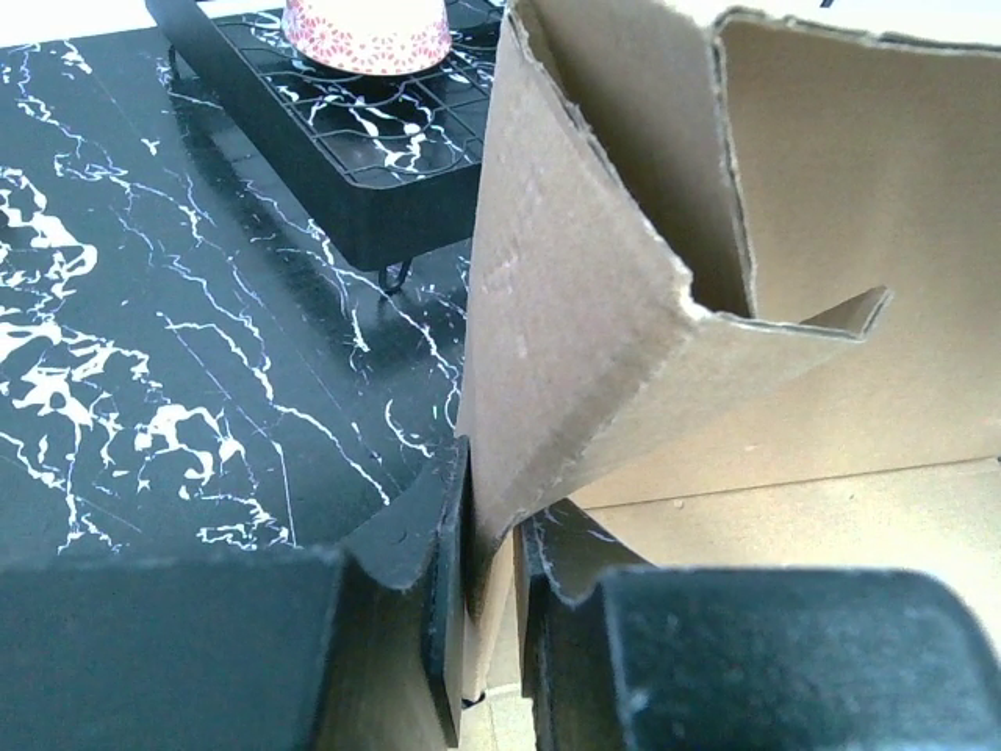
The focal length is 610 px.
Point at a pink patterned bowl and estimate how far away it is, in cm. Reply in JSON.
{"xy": [373, 38], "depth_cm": 38.5}
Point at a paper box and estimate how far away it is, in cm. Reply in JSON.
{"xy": [717, 179], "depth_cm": 5.9}
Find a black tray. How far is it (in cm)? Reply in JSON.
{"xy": [377, 155], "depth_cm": 39.0}
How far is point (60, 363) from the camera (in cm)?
26.3
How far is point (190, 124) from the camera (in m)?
0.374
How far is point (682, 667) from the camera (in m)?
0.030
